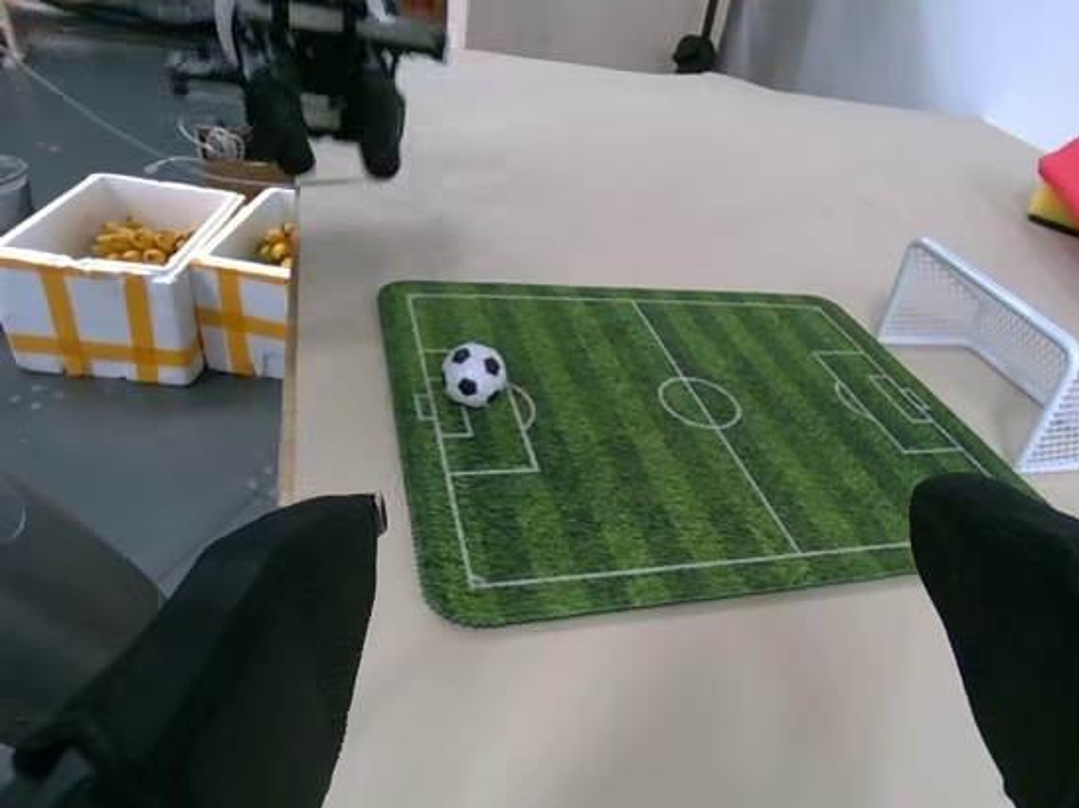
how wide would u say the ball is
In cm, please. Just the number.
2.1
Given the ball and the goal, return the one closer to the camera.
ball
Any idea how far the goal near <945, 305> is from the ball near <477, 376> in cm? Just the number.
25.0
